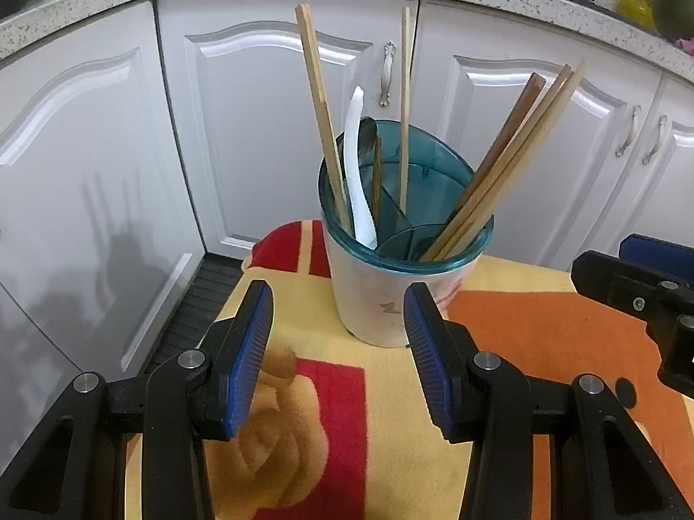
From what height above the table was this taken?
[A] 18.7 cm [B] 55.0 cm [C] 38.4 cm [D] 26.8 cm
D
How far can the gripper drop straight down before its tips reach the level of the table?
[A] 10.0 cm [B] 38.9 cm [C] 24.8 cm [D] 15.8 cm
D
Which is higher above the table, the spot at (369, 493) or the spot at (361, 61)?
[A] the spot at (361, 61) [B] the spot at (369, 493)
A
